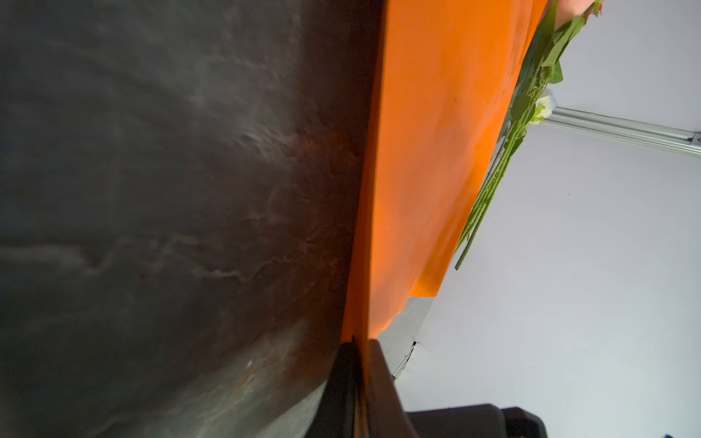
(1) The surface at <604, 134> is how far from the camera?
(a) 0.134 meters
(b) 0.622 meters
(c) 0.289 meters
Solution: b
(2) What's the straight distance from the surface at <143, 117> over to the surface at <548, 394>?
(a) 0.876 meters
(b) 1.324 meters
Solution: a
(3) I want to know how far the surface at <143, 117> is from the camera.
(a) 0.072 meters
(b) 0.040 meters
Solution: b
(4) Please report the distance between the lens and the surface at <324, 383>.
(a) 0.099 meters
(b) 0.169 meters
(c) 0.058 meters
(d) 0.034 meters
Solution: b
